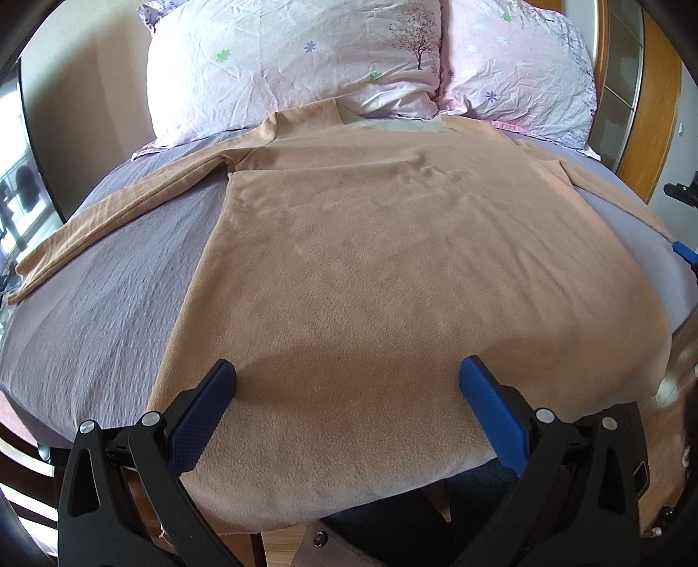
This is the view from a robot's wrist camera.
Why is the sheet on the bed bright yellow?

The sheet isn't yellow; it's a greyish purple.

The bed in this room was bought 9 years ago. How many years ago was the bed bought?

The bed was bought 9 years ago.

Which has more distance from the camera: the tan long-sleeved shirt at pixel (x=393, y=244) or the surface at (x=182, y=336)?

the tan long-sleeved shirt at pixel (x=393, y=244)

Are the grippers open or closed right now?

Both grippers look open.

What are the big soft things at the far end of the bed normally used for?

Resting your head while sleeping

